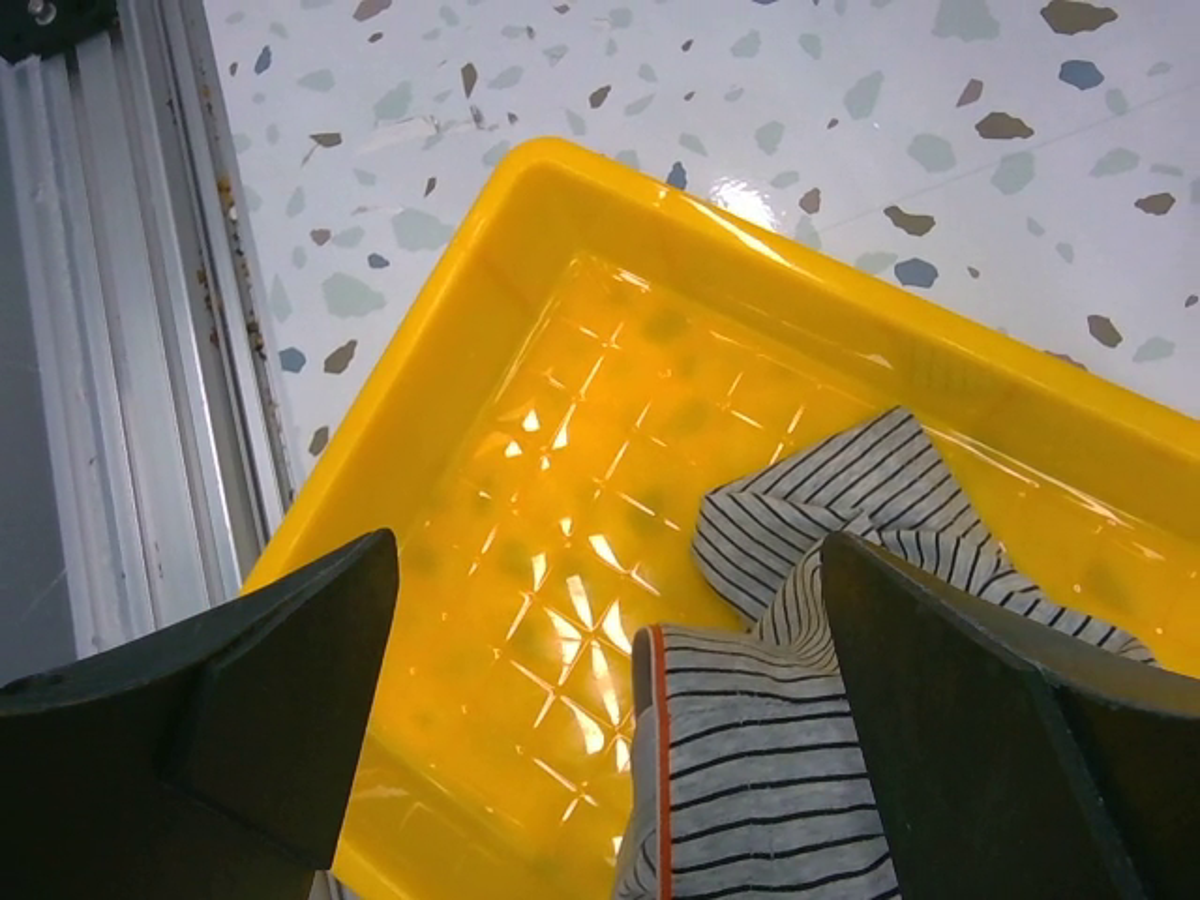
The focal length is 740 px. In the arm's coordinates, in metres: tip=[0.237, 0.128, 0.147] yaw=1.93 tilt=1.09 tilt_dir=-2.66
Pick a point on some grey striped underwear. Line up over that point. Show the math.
Grey striped underwear: pixel (752, 788)
Going straight down, the gripper lands at: (689, 578)
Error right in the picture ≈ 0.027 m
Error up in the picture ≈ -0.050 m
Picture right, in the arm's axes = (cos(yaw), sin(yaw)) = (cos(1.93), sin(1.93)) = (-0.352, 0.936)
Picture up, in the arm's axes = (-sin(yaw), cos(yaw)) = (-0.936, -0.352)
Move = error right × picture right + error up × picture up = 0.027 × (-0.352, 0.936) + (-0.050) × (-0.936, -0.352) = (0.037, 0.043) m
Target = tip + move = (0.237, 0.128) + (0.037, 0.043) = (0.274, 0.171) m
Distance to move = √(0.037² + 0.043²) = 0.057 m
Lined up before moving (within 0.02 m)? 0.057 ≥ 0.02, so no
